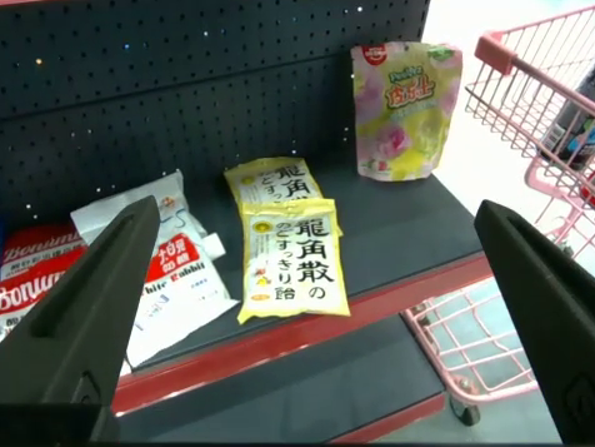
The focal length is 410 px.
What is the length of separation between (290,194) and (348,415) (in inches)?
18.41

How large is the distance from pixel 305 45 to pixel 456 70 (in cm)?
22.7

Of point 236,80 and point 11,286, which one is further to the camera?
point 236,80

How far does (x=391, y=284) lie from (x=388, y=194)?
17.4 centimetres

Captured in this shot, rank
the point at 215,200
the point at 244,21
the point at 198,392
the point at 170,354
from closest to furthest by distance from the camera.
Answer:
the point at 170,354 → the point at 244,21 → the point at 215,200 → the point at 198,392

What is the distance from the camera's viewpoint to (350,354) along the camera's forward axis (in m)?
0.874

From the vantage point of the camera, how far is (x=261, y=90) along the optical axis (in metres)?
0.612

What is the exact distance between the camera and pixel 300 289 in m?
0.494

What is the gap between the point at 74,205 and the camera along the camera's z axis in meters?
0.607

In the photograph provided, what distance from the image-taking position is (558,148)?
0.529 m

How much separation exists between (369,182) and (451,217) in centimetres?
13.8

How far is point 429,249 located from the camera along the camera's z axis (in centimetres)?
57.5

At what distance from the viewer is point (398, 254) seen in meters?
0.567

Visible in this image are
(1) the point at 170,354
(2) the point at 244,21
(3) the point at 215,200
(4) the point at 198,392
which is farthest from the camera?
(4) the point at 198,392

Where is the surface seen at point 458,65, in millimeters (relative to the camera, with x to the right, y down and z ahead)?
(237, -232, 613)

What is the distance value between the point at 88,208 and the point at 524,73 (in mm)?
571

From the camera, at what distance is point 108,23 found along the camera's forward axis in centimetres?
48.3

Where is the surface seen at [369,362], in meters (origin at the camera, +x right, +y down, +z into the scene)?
(0.152, 0.293, 0.864)

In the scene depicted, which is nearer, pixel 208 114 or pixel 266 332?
pixel 266 332

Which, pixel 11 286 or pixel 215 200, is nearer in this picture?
pixel 11 286

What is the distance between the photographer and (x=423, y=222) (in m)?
0.614

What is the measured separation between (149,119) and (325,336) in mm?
379

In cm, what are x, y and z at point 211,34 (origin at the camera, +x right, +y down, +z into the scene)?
(-11.1, -24.5, 53.5)
